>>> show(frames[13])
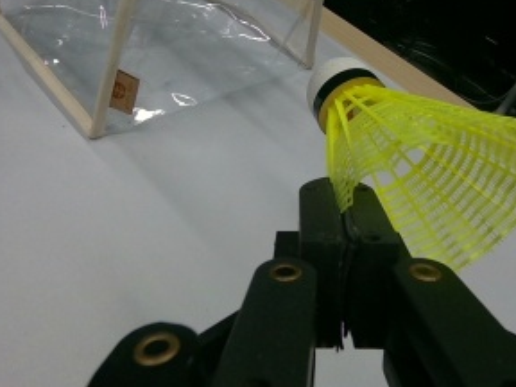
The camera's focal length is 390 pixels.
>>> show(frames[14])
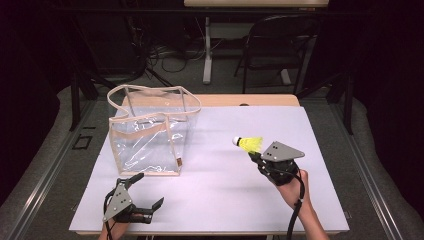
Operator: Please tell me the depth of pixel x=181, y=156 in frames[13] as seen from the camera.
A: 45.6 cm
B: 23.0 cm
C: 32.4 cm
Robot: C
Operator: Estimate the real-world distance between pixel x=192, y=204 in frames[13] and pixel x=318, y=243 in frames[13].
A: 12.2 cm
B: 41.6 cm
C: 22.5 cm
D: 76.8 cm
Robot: C
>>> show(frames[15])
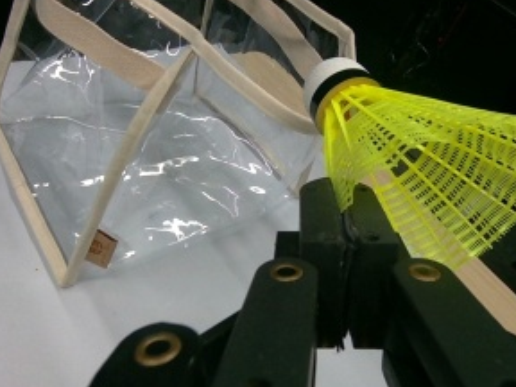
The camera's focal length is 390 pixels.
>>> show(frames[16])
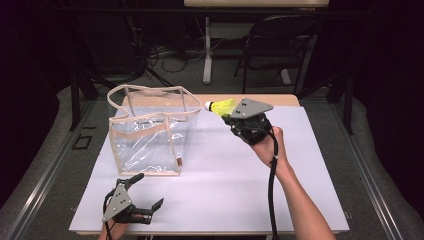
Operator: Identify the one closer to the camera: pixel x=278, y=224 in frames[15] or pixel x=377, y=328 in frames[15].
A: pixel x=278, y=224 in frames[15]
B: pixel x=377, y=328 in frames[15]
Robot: B
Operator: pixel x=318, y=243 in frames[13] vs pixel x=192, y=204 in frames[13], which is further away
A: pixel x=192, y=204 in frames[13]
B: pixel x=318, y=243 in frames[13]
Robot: A
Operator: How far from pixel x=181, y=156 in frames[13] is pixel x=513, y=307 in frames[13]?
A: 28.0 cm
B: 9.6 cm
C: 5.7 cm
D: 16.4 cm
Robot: A
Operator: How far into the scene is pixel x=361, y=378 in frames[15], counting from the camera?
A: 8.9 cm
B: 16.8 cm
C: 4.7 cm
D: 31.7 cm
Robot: D
